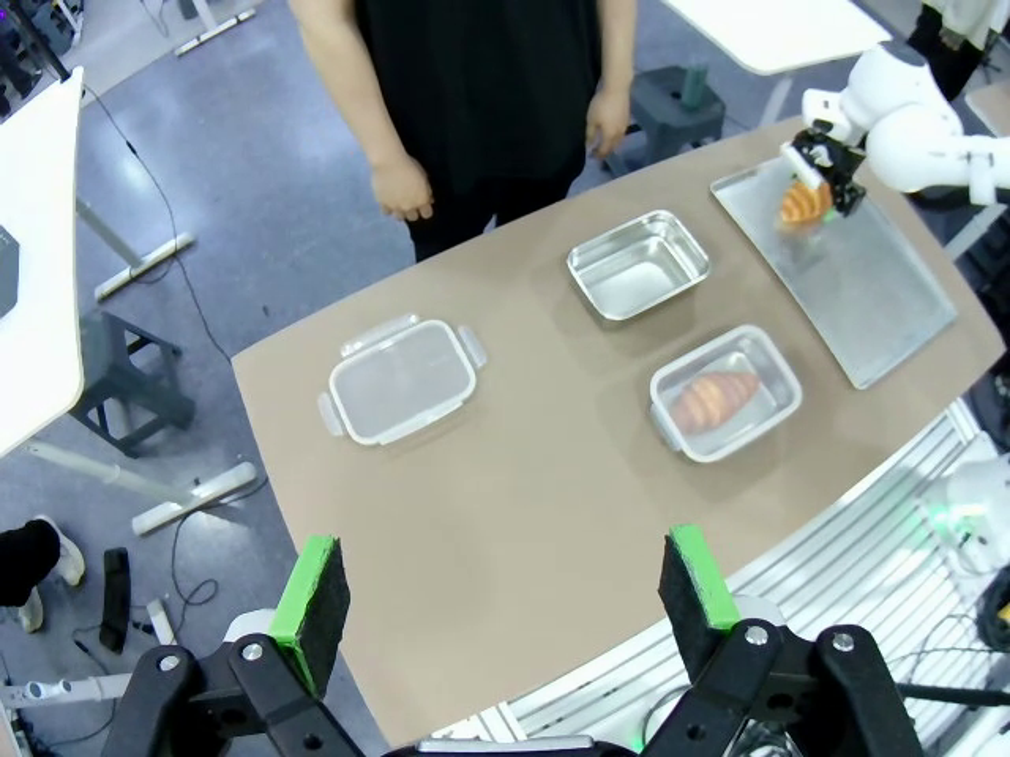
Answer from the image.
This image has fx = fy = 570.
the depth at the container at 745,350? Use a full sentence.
In this image, the depth of the container at 745,350 is roughly 745 millimeters.
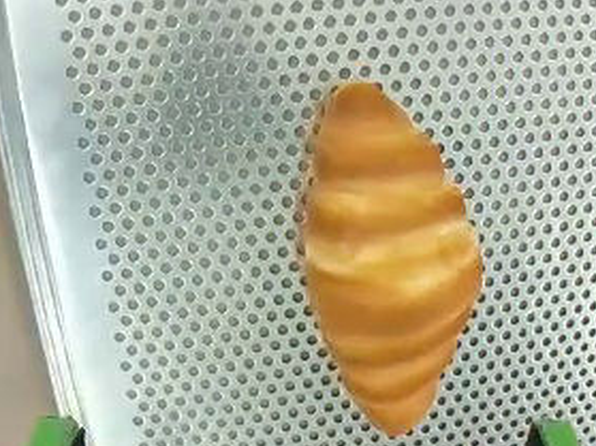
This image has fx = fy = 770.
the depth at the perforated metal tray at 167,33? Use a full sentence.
In this image, the depth of the perforated metal tray at 167,33 is roughly 286 millimeters.
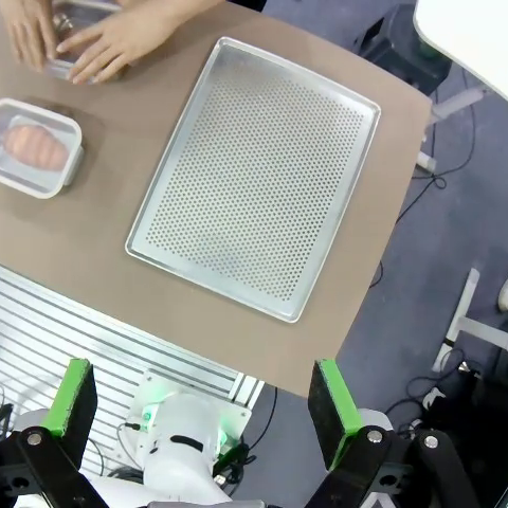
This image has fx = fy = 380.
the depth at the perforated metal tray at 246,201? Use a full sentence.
In this image, the depth of the perforated metal tray at 246,201 is roughly 609 millimeters.
